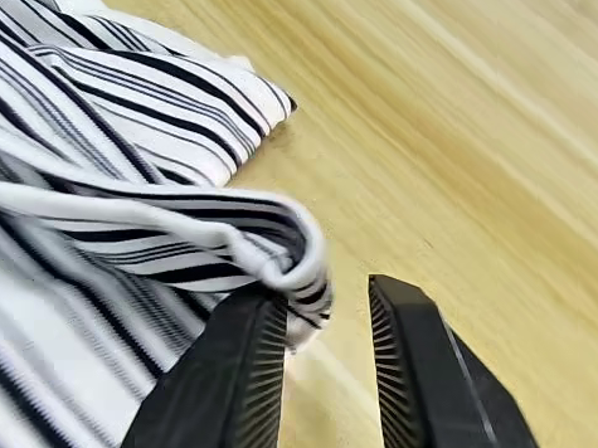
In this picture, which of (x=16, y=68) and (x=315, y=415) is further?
(x=16, y=68)

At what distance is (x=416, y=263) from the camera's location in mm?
152

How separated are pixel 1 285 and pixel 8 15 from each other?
0.118 m

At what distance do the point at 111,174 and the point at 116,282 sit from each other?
3.7 cm

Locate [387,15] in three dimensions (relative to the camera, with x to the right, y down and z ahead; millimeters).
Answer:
(60, -140, 270)

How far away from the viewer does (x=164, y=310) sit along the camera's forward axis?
109mm

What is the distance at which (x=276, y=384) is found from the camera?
0.078 metres

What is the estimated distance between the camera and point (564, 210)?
7.82 inches

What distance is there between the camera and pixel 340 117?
19.5cm

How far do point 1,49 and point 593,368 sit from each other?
253 millimetres

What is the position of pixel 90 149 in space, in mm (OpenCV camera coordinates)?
(-66, -23, 132)

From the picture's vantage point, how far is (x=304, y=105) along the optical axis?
0.192 meters

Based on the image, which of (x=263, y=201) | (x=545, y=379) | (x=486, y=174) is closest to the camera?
(x=263, y=201)

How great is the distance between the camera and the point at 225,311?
0.075 m

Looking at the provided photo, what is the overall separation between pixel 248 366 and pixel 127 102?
123 mm

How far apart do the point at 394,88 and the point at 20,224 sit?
0.188 meters

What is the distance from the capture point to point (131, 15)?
192mm

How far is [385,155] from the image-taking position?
0.616ft

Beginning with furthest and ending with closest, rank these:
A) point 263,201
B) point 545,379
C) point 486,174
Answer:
point 486,174 → point 545,379 → point 263,201

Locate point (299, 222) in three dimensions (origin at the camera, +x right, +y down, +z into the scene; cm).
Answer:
(0.0, 0.0, 8.9)

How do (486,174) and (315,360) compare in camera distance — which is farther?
(486,174)

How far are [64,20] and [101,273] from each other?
0.118m

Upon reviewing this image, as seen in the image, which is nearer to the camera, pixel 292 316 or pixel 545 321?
pixel 292 316
